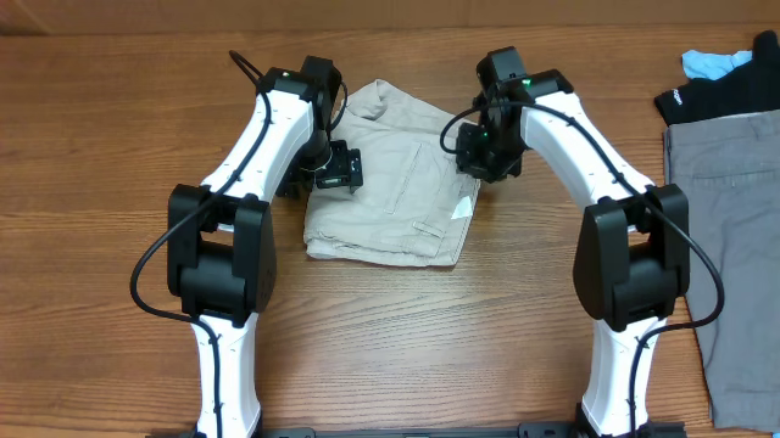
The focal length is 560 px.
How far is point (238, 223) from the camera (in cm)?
51.2
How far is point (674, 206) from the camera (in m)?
0.507
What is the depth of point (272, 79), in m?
0.661
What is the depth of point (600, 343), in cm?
60.9
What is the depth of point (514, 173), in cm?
83.3
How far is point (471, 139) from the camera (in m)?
0.829
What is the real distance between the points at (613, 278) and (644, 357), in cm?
13.3
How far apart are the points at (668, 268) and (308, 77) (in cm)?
44.5
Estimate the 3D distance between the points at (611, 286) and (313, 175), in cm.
44.9
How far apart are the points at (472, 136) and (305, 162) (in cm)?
25.1
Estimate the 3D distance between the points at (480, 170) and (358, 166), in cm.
18.4
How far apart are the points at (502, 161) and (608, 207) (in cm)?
30.7
